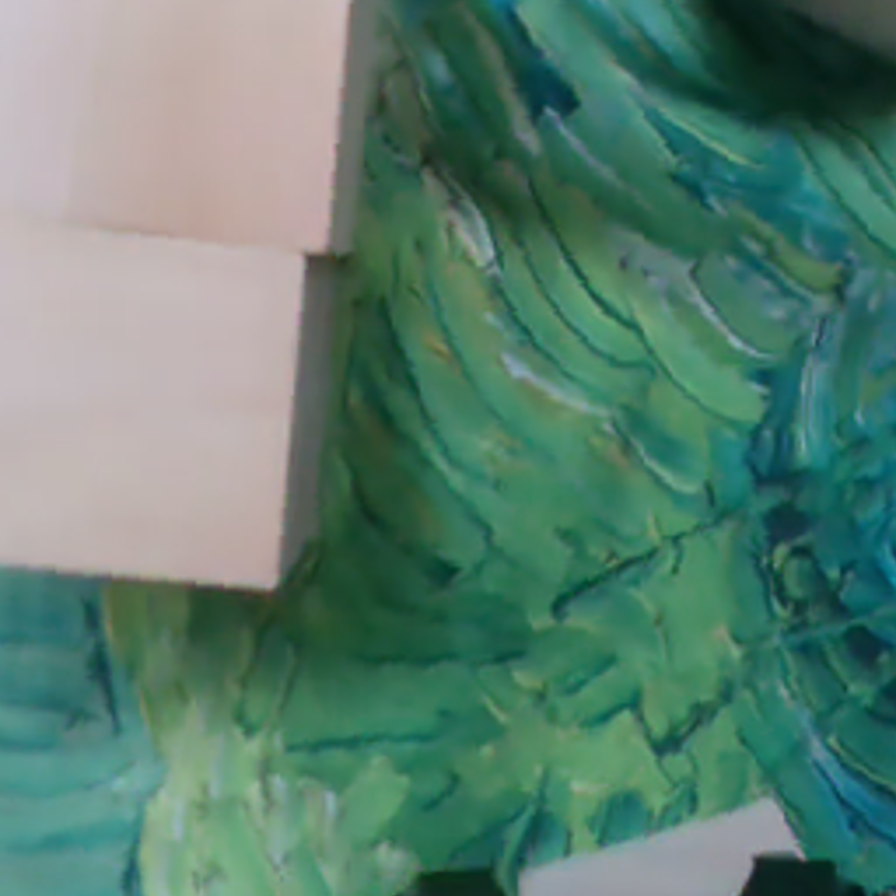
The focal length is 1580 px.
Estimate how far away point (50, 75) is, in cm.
18.8
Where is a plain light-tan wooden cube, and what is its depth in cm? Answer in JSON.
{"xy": [127, 390], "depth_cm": 18.7}
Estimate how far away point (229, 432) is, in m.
0.189
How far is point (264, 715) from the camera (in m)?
0.243
